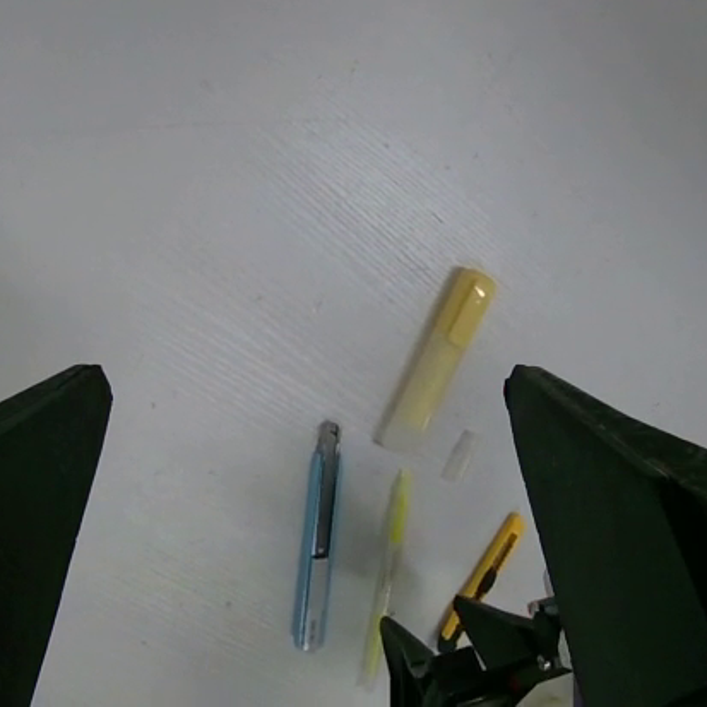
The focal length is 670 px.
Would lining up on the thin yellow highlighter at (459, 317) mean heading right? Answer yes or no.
yes
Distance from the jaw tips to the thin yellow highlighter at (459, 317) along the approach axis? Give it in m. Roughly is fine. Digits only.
0.16
